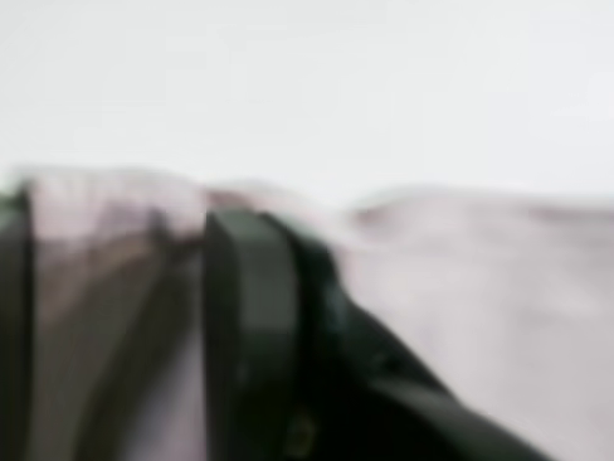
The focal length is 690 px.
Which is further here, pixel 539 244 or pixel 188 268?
pixel 539 244

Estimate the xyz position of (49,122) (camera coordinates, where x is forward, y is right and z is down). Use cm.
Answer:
(11.7, -4.5, -1.9)

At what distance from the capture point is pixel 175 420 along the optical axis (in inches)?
4.53

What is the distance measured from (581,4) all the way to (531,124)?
0.027m

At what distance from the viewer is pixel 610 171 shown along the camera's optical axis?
0.170 m

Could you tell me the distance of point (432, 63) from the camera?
150 millimetres

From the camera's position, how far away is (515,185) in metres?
0.159

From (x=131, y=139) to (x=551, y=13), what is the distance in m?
0.093

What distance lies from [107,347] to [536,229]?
0.315 feet

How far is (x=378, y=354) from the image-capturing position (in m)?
0.089

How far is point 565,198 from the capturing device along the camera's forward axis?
16.5 centimetres

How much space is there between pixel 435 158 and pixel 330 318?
7.0cm

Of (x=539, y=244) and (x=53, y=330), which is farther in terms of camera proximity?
(x=539, y=244)

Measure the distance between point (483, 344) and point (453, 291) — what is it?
12 millimetres

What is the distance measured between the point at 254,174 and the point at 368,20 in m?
0.037

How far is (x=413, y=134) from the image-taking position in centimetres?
14.9

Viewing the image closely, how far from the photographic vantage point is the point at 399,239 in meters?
0.144

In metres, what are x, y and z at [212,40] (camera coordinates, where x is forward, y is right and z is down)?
(0.130, -0.018, -0.035)

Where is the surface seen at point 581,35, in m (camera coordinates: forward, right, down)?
(0.166, 0.055, -0.040)

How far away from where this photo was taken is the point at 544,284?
16.0 centimetres

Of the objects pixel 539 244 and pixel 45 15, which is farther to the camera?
pixel 539 244
